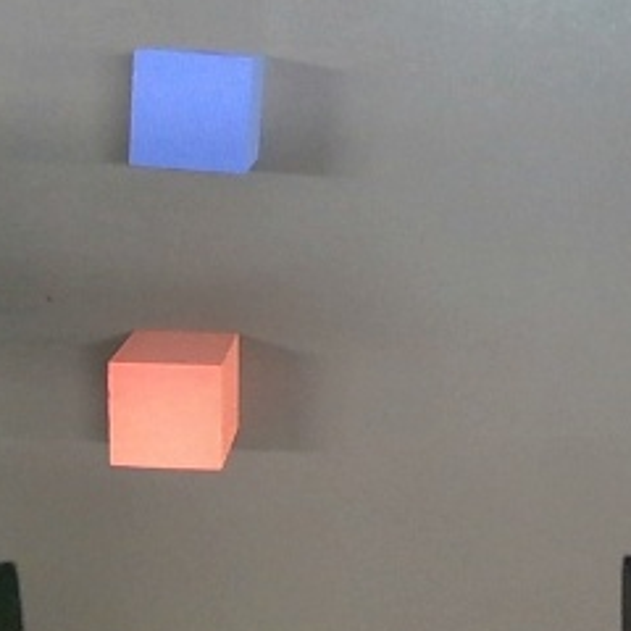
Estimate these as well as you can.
- On which side should I place a label so it stays clear of the orange block at (x=169, y=374), right or left?
Options: left | right
- right
- If I push the orange block at (x=169, y=374) from its right side, will it move away from the centre or toward the centre of the photo?
Options: away from the centre | toward the centre
- away from the centre
